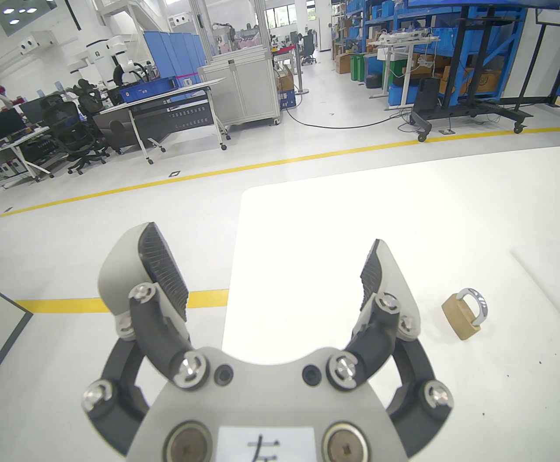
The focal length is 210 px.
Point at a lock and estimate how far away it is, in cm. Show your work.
Pixel: (463, 314)
Endpoints: (455, 293), (479, 330)
Size in the image = √((479 - 455)² + (330 - 293)²) = 44 px
Real size ≈ 4.4 cm
Distance from the camera = focal length × real size / size in the image = 210 × 4.4 / 44 = 21.0 cm
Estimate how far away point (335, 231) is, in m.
0.379
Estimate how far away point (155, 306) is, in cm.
7.6
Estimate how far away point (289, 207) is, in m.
0.448
